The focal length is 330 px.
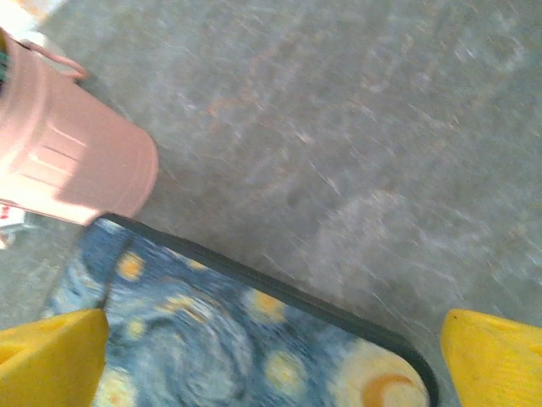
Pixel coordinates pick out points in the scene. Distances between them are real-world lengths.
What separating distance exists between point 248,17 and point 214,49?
3.9 cm

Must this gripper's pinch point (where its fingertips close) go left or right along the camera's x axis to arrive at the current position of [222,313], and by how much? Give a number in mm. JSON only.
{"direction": "left", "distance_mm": 22}

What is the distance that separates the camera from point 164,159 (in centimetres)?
26.2

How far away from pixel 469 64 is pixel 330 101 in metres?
0.09

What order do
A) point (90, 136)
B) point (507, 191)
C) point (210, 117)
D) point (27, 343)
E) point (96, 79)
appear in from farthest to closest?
point (96, 79) > point (210, 117) > point (90, 136) > point (507, 191) > point (27, 343)

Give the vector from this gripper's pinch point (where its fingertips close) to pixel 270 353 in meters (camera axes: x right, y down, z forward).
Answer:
(-0.002, 0.022, 0.031)

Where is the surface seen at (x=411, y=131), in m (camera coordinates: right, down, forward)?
(0.086, -0.044, 0.207)

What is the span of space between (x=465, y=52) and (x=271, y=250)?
17.7 centimetres

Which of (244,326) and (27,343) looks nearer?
(27,343)

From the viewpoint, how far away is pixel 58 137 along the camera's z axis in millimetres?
184

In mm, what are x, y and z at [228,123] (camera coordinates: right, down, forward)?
(-35, -59, 253)

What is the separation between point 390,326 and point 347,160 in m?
0.10

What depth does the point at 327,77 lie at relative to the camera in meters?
0.24

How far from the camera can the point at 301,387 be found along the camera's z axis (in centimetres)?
11.7

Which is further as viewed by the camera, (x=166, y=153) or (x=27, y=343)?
(x=166, y=153)

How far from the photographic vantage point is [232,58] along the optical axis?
0.27 metres

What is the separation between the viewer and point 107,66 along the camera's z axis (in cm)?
31.7

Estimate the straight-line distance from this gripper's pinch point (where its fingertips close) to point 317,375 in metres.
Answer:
0.04

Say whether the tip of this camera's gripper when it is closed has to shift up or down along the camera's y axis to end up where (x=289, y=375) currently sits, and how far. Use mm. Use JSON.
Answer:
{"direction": "down", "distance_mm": 28}

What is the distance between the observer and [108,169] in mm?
219

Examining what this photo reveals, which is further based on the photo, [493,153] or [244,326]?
[493,153]

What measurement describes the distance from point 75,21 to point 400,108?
35.5cm

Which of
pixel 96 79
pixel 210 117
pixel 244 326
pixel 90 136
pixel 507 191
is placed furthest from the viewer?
pixel 96 79

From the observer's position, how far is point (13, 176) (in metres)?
0.17

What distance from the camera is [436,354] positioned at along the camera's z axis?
0.558 ft

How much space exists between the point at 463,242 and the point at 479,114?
0.256ft

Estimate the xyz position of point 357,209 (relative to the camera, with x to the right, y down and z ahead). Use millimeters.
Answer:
(51, 5, 204)
